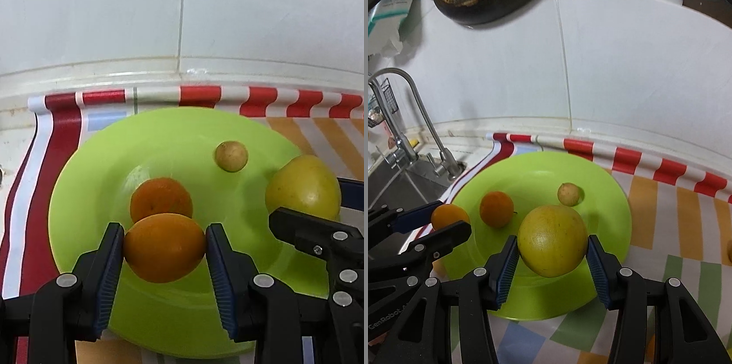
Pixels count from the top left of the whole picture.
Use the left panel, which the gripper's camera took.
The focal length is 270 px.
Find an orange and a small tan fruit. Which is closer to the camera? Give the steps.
Orange: pixel (165, 246), depth ≈ 10.7 cm
Small tan fruit: pixel (230, 156), depth ≈ 21.5 cm
Comparison: 10.7 < 21.5
Closer to the camera: orange
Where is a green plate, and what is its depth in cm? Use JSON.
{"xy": [89, 198], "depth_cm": 19.3}
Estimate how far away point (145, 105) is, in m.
0.267
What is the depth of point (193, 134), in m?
0.251
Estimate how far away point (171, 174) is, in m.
0.223
